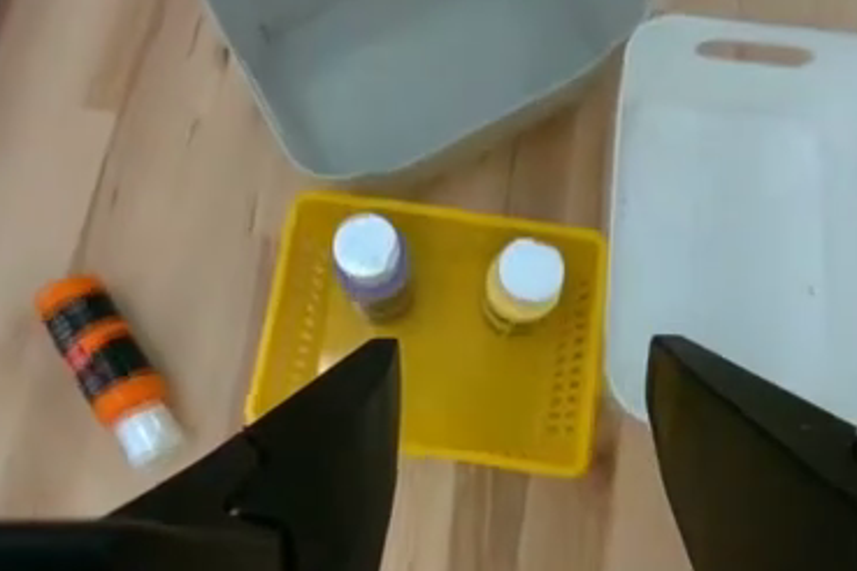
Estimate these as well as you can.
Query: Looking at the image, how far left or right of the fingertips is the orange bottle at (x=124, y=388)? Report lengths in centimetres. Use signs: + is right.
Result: -17.6
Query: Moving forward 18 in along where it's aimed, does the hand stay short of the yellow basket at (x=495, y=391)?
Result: no
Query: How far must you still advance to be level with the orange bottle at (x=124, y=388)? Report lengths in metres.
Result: 0.219
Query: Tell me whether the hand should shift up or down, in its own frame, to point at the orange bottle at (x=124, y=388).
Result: down
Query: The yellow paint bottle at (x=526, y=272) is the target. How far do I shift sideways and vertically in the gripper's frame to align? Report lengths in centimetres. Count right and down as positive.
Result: 1.3, 6.1
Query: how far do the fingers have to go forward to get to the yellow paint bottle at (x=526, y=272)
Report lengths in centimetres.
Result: 18.9
